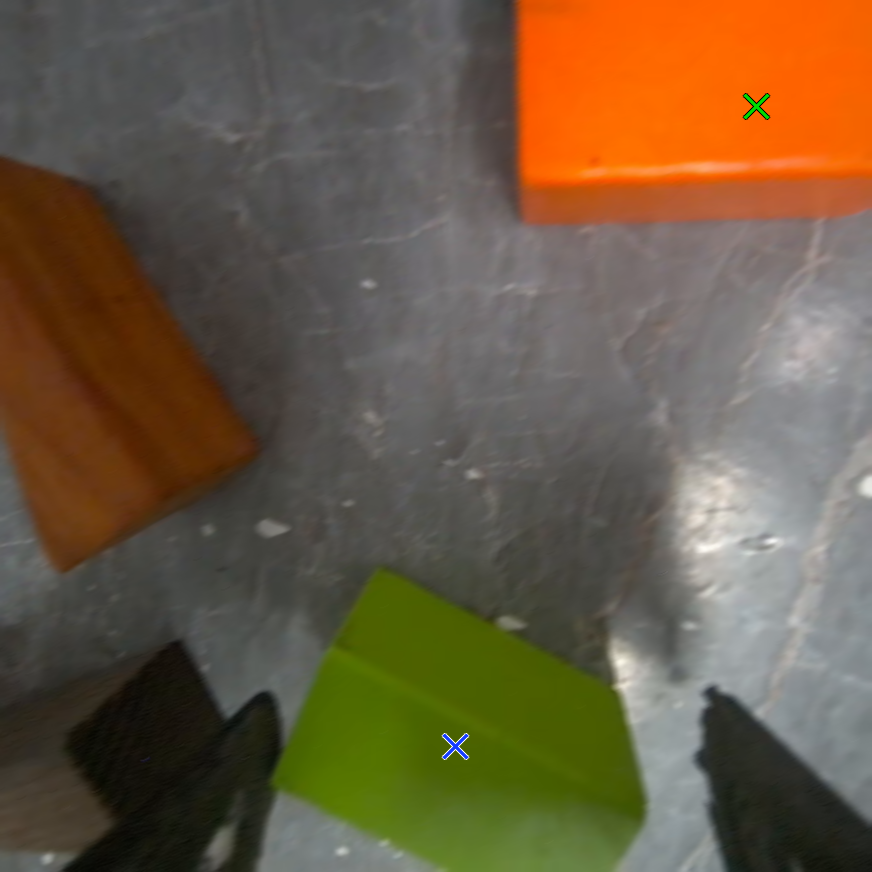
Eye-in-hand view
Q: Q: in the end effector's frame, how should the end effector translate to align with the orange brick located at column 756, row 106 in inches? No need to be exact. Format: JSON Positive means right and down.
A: {"right_in": 1, "down_in": -4}
